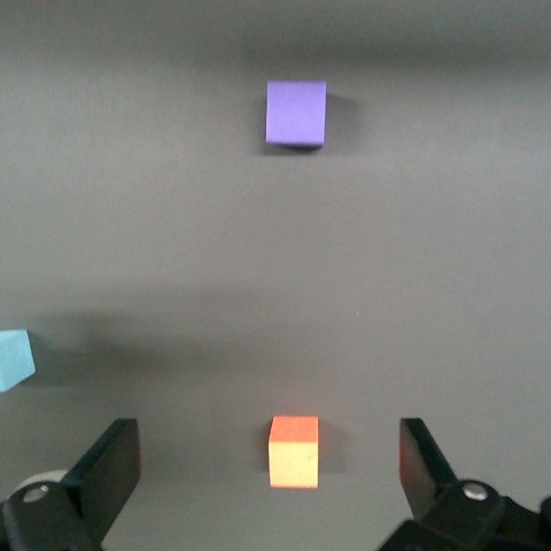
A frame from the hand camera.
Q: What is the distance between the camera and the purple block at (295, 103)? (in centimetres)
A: It's roughly 46.3 cm from the lens.
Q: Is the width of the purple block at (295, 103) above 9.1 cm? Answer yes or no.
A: no
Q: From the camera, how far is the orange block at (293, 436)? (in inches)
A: Estimated at 22.0 in.
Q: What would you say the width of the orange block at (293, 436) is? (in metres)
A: 0.060 m or so.
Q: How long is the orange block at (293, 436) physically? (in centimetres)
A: Roughly 8.5 cm at its longest.
